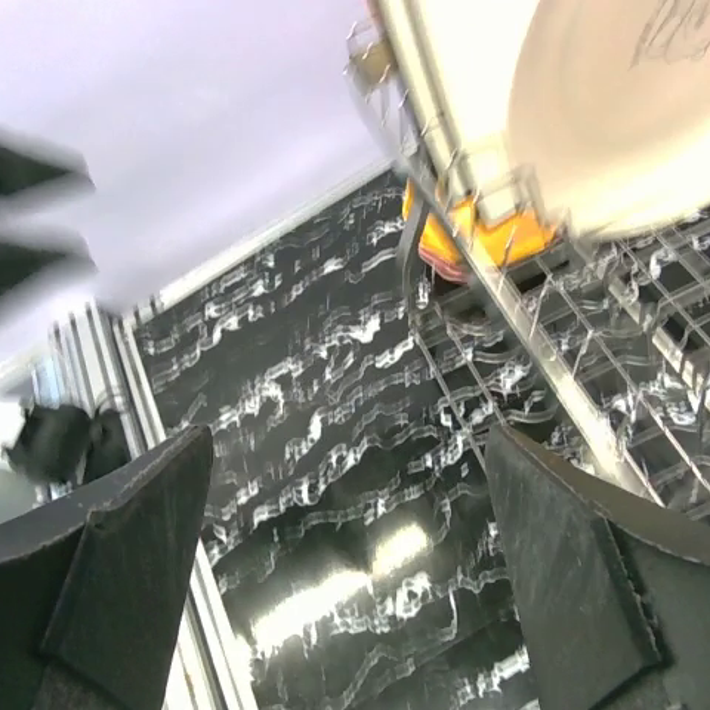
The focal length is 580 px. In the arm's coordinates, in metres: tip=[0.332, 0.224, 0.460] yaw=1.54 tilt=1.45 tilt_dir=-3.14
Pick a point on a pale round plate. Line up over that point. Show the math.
Pale round plate: at (650, 104)
Going straight down, the gripper lands at: (501, 647)
Error right in the picture ≈ 0.128 m
Error up in the picture ≈ 0.182 m
Picture right, in the arm's axes = (cos(yaw), sin(yaw)) = (cos(1.54), sin(1.54)) = (0.031, 1.000)
Picture up, in the arm's axes = (-sin(yaw), cos(yaw)) = (-1.000, 0.031)
Move = error right × picture right + error up × picture up = 0.128 × (0.031, 1.000) + 0.182 × (-1.000, 0.031) = (-0.178, 0.134) m
New position = tip + move = (0.332, 0.224) + (-0.178, 0.134) = (0.154, 0.358) m
Distance to move = √((-0.178)² + 0.134²) = 0.223 m
Lined up before the move (within 0.02 m)? 0.223 ≥ 0.02, so no
